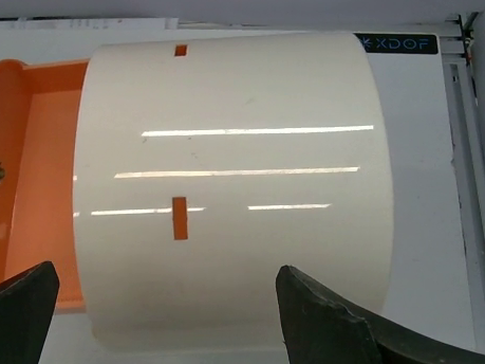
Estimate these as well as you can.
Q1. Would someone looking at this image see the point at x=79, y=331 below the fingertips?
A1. yes

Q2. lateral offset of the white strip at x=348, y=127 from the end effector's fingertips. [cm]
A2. right: 9.0

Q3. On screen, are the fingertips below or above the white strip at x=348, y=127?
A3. below

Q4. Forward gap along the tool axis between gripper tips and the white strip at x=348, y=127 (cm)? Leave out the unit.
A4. 9.2

